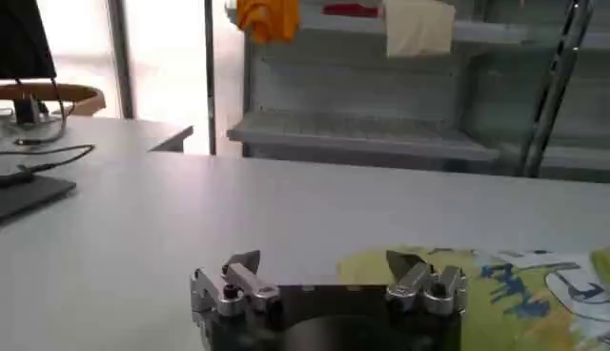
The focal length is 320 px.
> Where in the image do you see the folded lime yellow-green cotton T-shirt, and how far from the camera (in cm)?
(496, 285), 21.8 centimetres
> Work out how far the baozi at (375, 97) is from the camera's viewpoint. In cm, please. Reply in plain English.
I don't see any baozi in this image.
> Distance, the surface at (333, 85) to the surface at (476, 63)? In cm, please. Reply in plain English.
distance from the surface at (333, 85) to the surface at (476, 63) is roughly 56.6 centimetres
